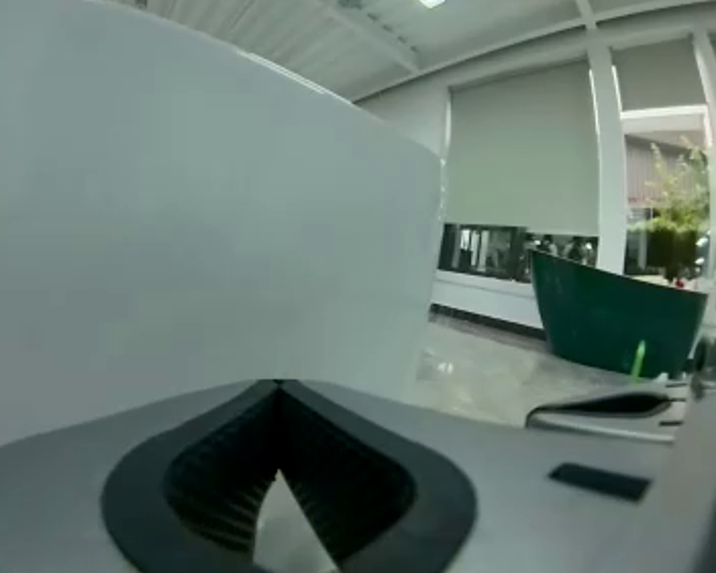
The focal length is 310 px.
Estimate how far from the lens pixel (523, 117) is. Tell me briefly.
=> Estimated at 113.7 inches.
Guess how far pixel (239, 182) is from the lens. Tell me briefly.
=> The depth is 7.8 inches.
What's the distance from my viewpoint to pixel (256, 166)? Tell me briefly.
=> Roughly 8.0 inches from the viewpoint.
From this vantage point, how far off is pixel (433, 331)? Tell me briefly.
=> 96.4 inches, roughly.
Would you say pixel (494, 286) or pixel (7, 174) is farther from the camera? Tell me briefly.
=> Pixel (494, 286) is farther.
